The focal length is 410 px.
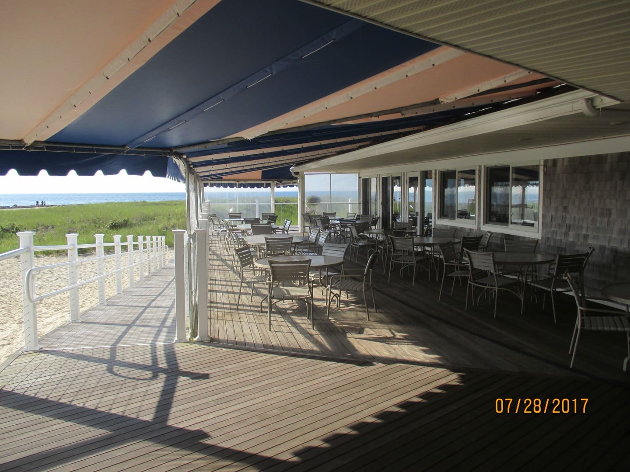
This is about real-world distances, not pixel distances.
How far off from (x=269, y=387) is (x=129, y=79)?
243 cm

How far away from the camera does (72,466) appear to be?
87.1 inches

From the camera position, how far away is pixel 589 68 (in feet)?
8.03

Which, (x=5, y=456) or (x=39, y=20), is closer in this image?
(x=39, y=20)

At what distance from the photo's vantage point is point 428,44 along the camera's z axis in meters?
2.78

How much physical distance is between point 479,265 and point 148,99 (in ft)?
13.9

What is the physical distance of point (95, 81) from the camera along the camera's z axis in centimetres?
255

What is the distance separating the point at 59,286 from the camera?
570 inches

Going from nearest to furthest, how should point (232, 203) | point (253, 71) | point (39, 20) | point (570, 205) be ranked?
point (39, 20) < point (253, 71) < point (570, 205) < point (232, 203)

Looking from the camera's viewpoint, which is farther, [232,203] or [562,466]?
[232,203]

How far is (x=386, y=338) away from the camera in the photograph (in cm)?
429

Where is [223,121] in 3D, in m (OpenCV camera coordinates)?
(-0.99, -1.24, 4.39)

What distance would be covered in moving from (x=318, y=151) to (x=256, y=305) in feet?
19.4

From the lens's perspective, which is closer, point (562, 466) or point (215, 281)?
point (562, 466)

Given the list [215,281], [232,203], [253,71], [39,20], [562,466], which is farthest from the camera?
[232,203]

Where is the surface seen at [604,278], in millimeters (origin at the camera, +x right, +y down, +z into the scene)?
(4125, 602, 5809)

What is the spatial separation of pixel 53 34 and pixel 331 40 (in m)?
1.45

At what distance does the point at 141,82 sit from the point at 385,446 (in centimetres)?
281

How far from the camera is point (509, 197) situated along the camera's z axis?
7965 millimetres

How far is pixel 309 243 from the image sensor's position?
8133 millimetres

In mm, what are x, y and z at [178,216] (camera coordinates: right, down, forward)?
(-14573, -2029, 43438)

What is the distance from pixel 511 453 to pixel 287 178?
17.0 m

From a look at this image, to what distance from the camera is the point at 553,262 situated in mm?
5047
